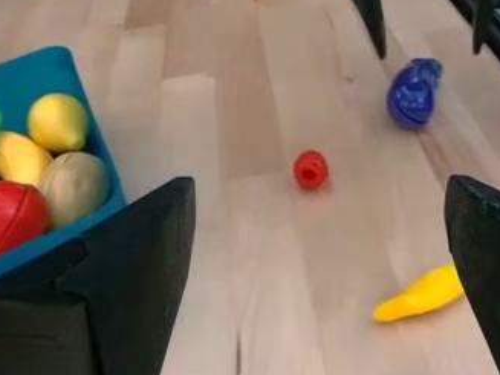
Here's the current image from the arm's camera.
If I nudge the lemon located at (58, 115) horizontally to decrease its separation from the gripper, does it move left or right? Right
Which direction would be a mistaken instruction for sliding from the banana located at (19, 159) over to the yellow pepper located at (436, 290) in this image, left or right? Left
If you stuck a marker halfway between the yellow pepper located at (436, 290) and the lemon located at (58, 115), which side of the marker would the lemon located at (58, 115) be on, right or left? Left
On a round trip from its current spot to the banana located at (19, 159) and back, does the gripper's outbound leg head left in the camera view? Yes
